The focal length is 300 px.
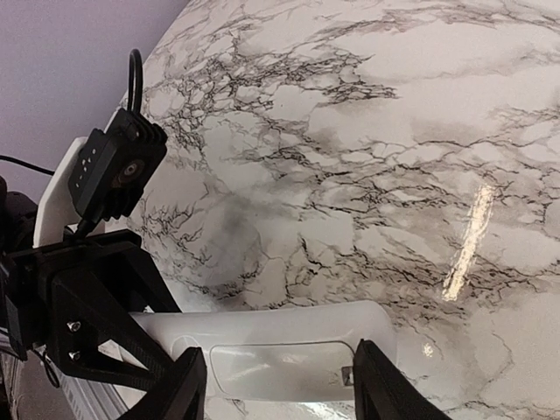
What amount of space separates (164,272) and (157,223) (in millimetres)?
61

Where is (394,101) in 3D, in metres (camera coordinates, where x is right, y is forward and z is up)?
(0.094, 0.213, 0.083)

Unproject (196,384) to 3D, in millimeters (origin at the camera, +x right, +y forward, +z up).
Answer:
(-24, 81, -55)

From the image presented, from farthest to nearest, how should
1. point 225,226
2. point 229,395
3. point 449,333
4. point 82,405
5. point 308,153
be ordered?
point 82,405 > point 225,226 > point 308,153 > point 449,333 > point 229,395

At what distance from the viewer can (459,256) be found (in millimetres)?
155

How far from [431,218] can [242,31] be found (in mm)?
357

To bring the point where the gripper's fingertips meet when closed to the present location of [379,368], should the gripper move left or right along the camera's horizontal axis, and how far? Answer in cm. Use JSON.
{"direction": "right", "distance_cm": 2.8}

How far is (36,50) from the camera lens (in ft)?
1.387

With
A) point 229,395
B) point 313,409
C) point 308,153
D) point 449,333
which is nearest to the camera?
point 229,395

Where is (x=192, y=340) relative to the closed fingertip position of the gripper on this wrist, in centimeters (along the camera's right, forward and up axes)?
(-3.8, 2.7, -0.7)

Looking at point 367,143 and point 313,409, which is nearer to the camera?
point 313,409

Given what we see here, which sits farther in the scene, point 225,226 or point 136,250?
point 225,226

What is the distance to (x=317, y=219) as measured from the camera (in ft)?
0.711

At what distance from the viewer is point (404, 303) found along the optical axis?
0.164 m

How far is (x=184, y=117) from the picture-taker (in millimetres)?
366

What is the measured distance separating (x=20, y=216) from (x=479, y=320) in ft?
0.977

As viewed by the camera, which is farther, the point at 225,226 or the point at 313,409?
the point at 225,226

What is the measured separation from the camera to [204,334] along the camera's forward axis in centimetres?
12.0

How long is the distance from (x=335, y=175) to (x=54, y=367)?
0.535 meters

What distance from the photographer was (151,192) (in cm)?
34.8

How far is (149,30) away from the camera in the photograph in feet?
1.962

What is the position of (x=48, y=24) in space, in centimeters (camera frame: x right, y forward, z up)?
(-46.5, 42.1, 38.0)

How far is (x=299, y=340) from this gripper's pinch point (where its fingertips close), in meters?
0.014

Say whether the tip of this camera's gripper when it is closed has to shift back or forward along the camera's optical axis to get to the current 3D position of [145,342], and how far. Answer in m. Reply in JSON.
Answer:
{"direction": "forward", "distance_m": 0.026}

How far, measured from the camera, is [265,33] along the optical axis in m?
0.340

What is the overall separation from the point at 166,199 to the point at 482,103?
1.040 feet

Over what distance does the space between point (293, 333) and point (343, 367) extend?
2.3 cm
